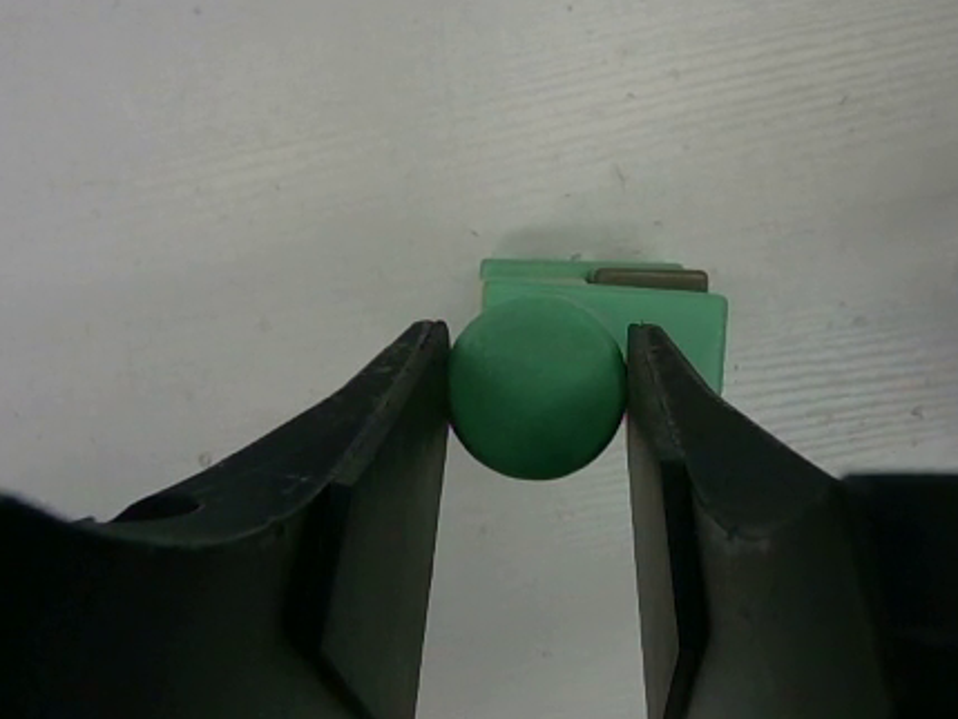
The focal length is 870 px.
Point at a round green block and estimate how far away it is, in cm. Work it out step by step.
Location: (534, 365)
Edges: (537, 298), (537, 478)
Apparent size = 478 - 298 = 180 px
Physical size ≈ 2.8 cm
Distance = focal length × physical size / apparent size = 870 × 2.8 / 180 = 13.5 cm
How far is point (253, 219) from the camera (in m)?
0.273
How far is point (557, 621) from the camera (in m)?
0.276
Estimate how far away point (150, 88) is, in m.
0.272
